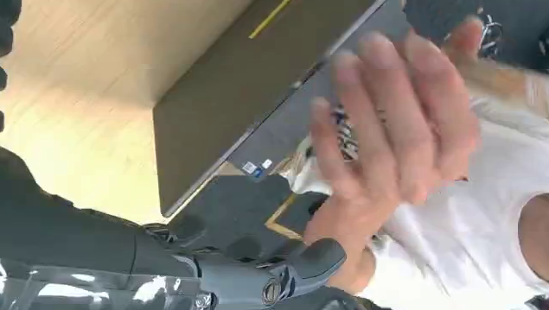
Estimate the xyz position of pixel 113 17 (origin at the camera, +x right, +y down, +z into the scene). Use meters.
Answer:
(-0.172, -0.147, 0.390)

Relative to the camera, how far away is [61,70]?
0.391m

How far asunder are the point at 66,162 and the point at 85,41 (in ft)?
0.519

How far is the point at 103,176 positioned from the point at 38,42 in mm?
193

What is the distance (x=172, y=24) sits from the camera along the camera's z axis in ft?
1.407

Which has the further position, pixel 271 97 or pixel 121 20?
pixel 121 20

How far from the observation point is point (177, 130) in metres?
0.356

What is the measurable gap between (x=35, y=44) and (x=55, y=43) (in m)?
0.018

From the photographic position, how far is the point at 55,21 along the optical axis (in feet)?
1.186

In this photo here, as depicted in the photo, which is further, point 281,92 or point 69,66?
point 69,66

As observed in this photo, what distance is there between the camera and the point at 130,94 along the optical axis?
44.9cm

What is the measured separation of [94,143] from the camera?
0.460 m

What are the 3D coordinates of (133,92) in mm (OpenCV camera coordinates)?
(-173, -76, 449)

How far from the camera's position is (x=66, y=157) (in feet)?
1.473

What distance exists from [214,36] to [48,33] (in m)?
0.186

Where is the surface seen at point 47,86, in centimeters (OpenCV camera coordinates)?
(-24.7, -7.5, 39.3)

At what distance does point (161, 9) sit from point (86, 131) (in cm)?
17.3

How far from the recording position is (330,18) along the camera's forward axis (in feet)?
0.927

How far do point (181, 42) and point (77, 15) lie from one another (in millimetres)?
117

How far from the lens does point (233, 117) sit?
28.9cm
